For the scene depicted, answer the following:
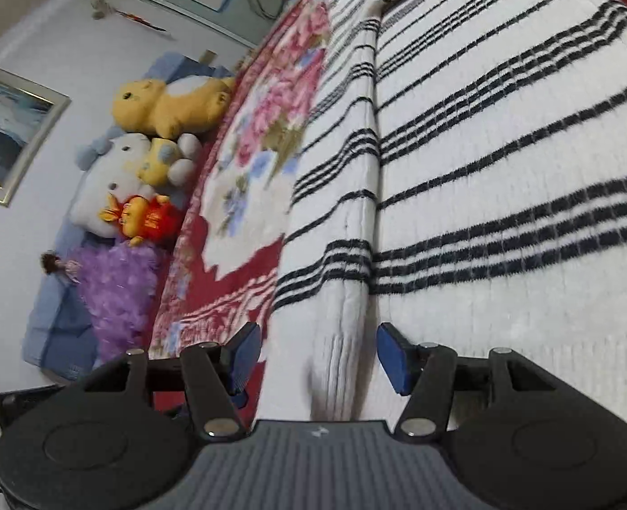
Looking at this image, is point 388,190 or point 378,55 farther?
point 378,55

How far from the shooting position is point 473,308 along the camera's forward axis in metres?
0.114

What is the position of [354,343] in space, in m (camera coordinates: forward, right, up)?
(0.153, 0.019, -0.041)

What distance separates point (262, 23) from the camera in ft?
6.987

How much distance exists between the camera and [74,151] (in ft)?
4.604

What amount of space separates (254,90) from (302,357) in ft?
2.921

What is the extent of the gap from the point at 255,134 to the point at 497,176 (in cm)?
58.4

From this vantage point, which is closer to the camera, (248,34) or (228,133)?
(228,133)

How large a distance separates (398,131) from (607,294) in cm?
15.5

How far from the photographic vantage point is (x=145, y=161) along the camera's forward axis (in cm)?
116.7

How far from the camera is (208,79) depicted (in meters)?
1.396

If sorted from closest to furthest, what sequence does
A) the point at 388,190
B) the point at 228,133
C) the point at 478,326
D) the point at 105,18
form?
the point at 478,326 → the point at 388,190 → the point at 228,133 → the point at 105,18

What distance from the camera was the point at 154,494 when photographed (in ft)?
0.126

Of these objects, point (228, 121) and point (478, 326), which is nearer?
point (478, 326)

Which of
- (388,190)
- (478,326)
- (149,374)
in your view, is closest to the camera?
(149,374)

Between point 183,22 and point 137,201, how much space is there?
1.932m

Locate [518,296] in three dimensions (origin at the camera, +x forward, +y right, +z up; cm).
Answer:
(9.8, 7.0, -1.5)

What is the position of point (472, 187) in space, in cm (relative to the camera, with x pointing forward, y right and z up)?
(13.2, 6.9, 2.9)

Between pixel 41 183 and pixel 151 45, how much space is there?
126.4 centimetres

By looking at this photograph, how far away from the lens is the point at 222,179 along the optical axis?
29.61 inches

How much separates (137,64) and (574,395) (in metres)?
2.448

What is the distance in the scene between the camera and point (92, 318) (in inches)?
44.49

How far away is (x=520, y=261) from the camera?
0.102 metres
